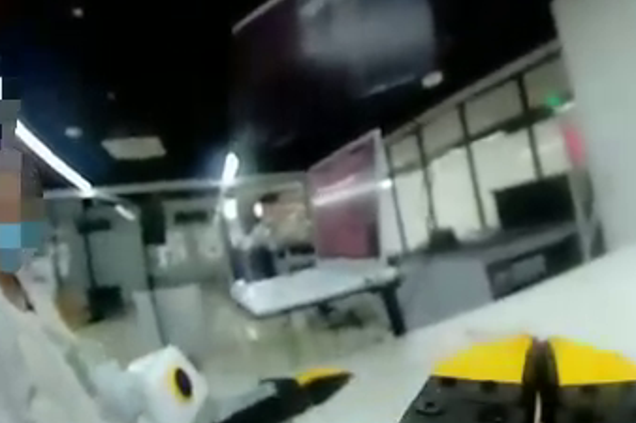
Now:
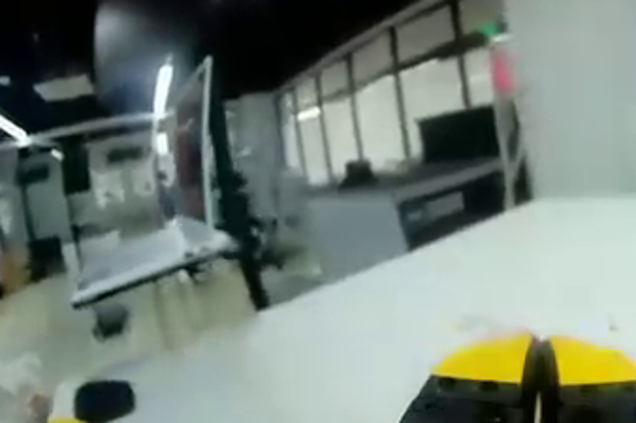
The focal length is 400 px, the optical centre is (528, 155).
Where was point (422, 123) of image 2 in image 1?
[496, 193]
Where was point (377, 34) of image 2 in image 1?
[446, 109]
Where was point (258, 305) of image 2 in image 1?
[396, 332]
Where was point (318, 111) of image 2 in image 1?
[391, 184]
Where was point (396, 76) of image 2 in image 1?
[467, 148]
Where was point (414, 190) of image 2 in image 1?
[498, 253]
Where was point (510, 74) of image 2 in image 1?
[581, 139]
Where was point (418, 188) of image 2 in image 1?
[501, 252]
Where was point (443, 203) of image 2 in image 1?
[526, 265]
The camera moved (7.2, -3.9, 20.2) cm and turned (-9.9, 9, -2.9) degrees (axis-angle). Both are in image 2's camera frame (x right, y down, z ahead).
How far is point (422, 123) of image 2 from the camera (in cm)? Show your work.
Match in image 1: (496, 193)
Lens distortion: small
Corrected for the turn = (496, 193) rotated by (9.9, -9, 2.9) degrees = (431, 120)
Parallax in x = 431 - 422 = 9 px, too small to triangulate
Depth by eye ~ 318.0 cm
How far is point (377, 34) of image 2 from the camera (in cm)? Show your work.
Match in image 1: (446, 109)
Lens distortion: too large to triangulate
Depth by eye ~ 430.5 cm
